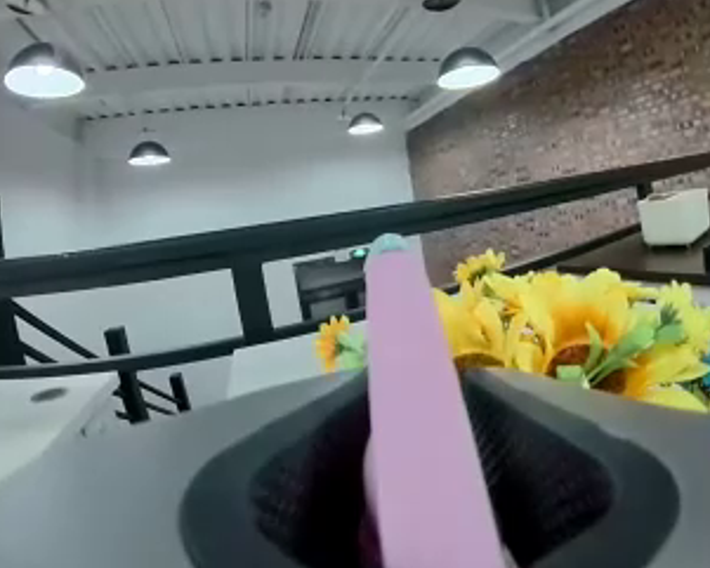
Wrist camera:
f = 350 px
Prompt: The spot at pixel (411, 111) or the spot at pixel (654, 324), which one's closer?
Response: The spot at pixel (654, 324)

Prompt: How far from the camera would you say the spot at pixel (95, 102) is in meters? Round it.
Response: About 3.5 metres

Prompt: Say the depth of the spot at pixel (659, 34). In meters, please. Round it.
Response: About 1.7 metres

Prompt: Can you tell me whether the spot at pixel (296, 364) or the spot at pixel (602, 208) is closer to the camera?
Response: The spot at pixel (296, 364)

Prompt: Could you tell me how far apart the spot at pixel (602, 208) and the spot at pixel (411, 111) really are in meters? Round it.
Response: About 3.4 metres

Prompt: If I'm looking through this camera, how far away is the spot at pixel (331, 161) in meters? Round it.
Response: About 4.9 metres

